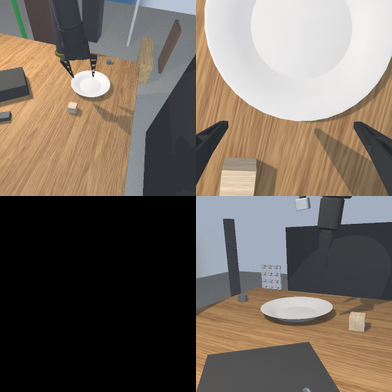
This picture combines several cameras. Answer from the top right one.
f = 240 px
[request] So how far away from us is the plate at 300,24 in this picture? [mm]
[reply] Roughly 257 mm.
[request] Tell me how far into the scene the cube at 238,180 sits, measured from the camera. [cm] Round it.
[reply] 24 cm from the camera.
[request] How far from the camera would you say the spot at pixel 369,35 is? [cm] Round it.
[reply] Approximately 26 cm.
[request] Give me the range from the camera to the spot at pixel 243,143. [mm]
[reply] 270 mm, roughly.
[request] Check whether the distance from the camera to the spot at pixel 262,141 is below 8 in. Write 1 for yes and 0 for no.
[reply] 0
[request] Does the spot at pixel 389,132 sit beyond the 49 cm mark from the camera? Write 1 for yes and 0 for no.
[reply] 0
